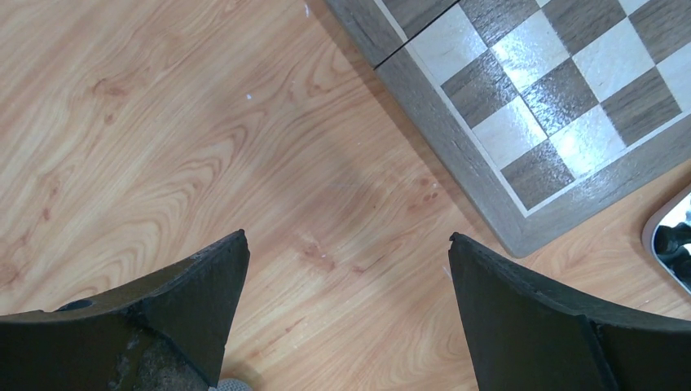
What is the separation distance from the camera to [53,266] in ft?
0.911

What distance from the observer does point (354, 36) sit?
19.0 cm

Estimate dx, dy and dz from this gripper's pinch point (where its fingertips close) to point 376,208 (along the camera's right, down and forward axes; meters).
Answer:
(0.018, -0.011, 0.091)

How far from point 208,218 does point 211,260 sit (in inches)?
6.18

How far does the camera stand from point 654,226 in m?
0.215

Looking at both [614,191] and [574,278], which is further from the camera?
[574,278]

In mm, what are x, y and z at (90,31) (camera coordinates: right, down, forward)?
(-170, -109, 227)

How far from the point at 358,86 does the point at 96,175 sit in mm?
200

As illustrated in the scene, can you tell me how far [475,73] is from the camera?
0.619 feet

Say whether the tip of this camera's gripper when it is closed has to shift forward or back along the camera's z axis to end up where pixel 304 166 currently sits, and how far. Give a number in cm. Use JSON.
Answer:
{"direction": "forward", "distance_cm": 8.8}

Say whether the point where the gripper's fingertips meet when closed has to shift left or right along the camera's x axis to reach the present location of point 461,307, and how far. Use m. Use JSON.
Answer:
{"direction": "right", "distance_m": 0.043}

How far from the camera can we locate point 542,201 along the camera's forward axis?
0.204 metres

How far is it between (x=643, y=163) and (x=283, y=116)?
21.2 cm

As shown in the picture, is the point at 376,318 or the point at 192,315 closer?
the point at 192,315

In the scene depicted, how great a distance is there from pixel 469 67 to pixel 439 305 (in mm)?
162

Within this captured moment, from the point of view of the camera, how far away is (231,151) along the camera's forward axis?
0.786ft

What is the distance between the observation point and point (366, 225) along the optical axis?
24.4cm

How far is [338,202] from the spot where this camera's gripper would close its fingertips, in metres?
0.094

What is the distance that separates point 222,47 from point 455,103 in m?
0.148

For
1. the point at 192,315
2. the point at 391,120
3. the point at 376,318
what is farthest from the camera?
the point at 376,318

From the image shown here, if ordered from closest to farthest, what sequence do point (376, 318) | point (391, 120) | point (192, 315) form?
point (192, 315) → point (391, 120) → point (376, 318)

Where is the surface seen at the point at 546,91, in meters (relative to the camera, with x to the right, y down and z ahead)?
(0.105, -0.058, 0.188)

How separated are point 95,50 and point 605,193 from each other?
0.330 m

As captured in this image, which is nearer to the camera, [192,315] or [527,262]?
[192,315]

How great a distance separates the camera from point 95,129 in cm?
24.5

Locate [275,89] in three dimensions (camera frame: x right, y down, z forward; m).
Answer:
(-0.049, -0.071, 0.226)

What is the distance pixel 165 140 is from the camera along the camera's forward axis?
9.52 inches
